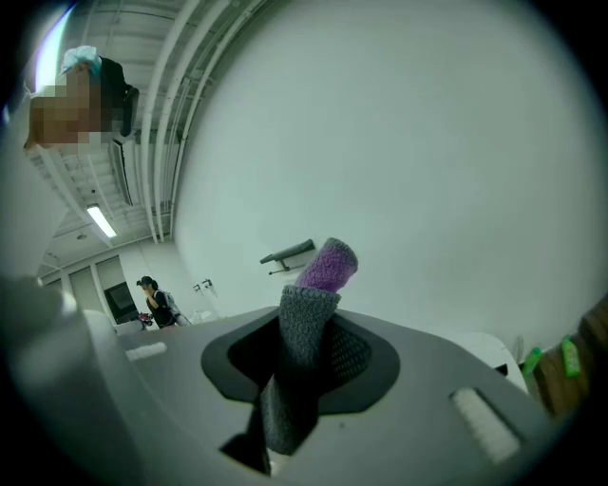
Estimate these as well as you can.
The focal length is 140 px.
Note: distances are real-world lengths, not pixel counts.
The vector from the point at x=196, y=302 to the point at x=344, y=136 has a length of 431 centimetres.
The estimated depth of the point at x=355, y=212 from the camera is 49 centimetres.
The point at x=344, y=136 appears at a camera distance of 43 centimetres.
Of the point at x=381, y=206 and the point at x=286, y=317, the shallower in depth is the point at x=286, y=317.
